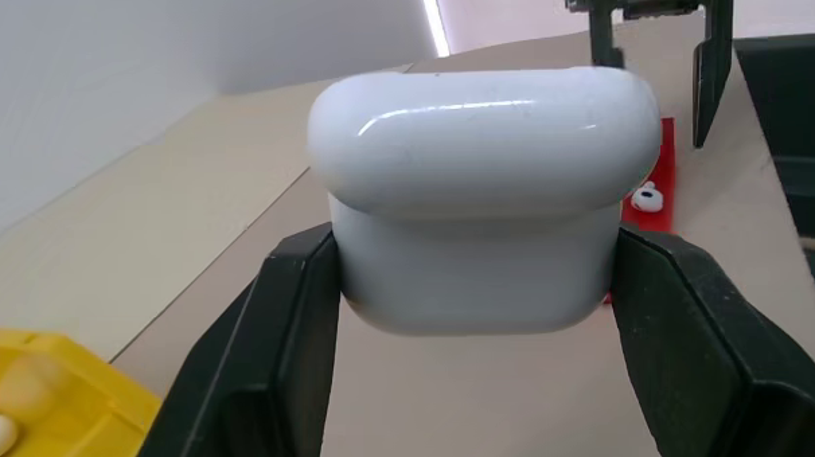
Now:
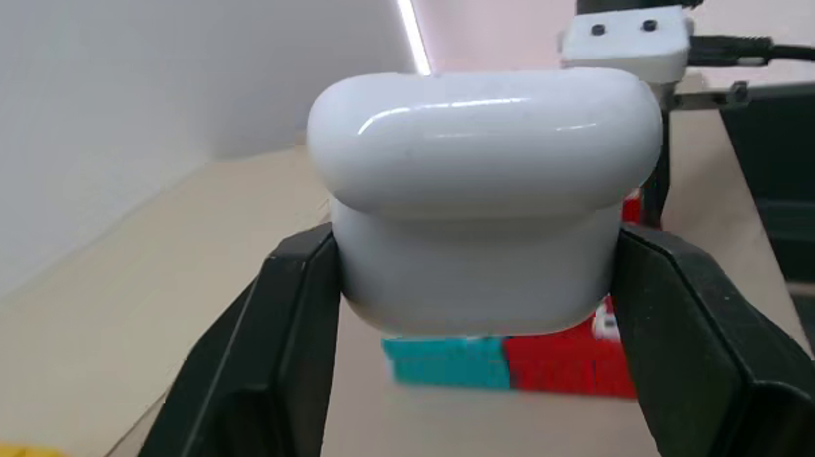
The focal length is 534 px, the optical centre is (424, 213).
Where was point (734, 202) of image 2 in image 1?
[742, 139]
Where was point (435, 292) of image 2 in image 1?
moved
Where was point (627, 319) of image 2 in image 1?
on the gripper
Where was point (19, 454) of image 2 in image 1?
[33, 341]
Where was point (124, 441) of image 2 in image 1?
[133, 351]
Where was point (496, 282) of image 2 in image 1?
moved
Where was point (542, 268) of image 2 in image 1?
moved
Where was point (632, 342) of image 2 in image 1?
on the gripper
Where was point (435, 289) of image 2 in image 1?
moved
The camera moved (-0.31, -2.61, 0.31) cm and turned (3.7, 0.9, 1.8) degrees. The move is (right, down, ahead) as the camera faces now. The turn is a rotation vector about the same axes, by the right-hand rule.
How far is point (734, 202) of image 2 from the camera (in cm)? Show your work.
Same point in image 1: (742, 139)
Lens distortion: small
Without the rotation = (742, 139) rotated by (-3.7, -0.9, -1.8) degrees = (727, 165)
Shift in y = 165 − 202 = -37 px
Pixels from centre = 165 − 213 = -48 px
Depth = (focal length × move down − pixels from centre × move ahead) / shift = (534 × (-2.61) − (-48) × 0.31) / (-37) = (-1393.74 − (-14.88)) / (-37) = -1378.86 / (-37) = 37.3 cm
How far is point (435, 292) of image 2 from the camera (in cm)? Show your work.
Same point in image 1: it moved, so can't triangulate
Depth ≈ 9.1 cm
